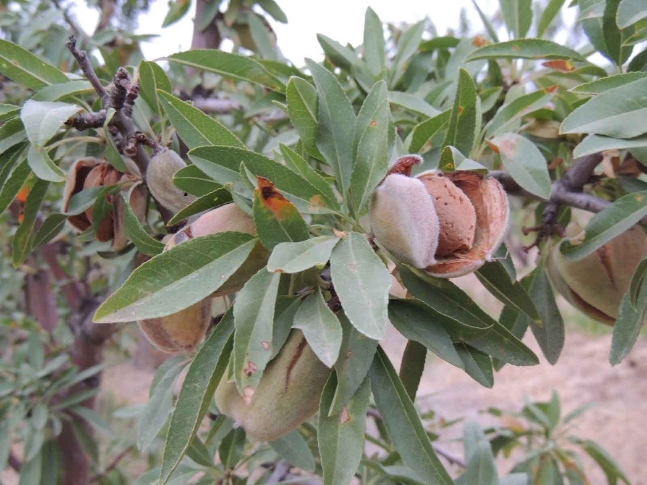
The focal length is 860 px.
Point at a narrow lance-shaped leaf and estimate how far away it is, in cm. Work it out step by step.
Position in the image: (177, 277)
Opposite edges: (94, 320), (256, 240)
Span in pixels = √((256 - 94)² + (320 - 240)²) = 181 px
Physical span ≈ 5.8 cm
Distance = focal length × physical span / span in pixels = 860 × 5.8 / 181 = 27.6 cm
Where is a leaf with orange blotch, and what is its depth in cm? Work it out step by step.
Position in the image: (276, 216)
Opposite edges: (258, 177), (292, 242)
Span in pixels = √((292 - 258)² + (242 - 177)²) = 73 px
Physical span ≈ 2.4 cm
Distance = focal length × physical span / span in pixels = 860 × 2.4 / 73 = 28.3 cm
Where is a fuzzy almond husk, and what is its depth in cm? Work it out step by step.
Position in the image: (278, 392)
Opposite edges: (239, 423), (319, 359)
Span in pixels = √((319 - 239)² + (423 - 359)²) = 102 px
Physical span ≈ 3.5 cm
Distance = focal length × physical span / span in pixels = 860 × 3.5 / 102 = 29.5 cm
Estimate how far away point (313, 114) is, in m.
0.317
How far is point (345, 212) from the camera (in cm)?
31.2
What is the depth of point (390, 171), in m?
0.297
